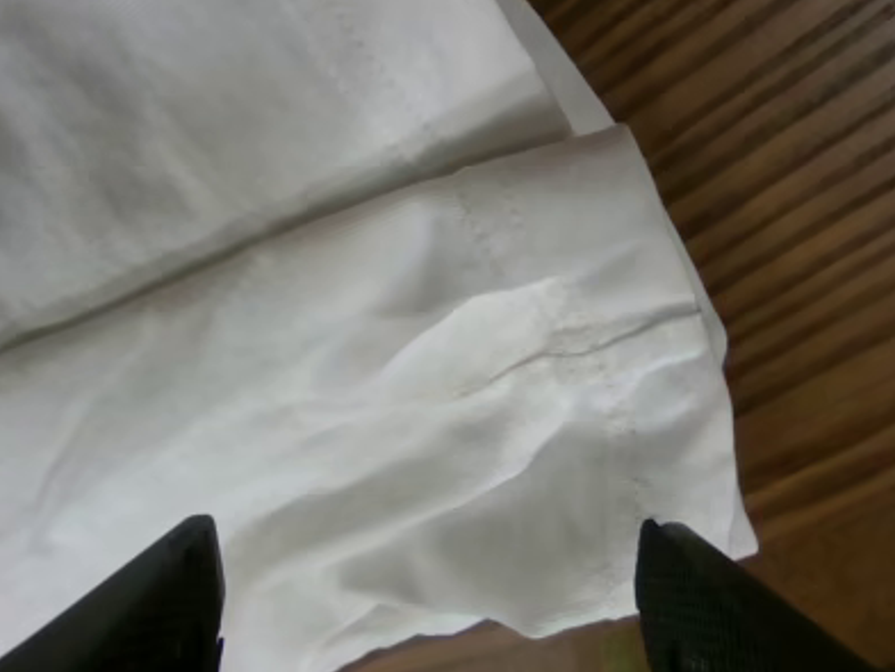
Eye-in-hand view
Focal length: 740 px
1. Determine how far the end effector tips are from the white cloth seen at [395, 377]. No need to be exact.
Approx. 59mm.
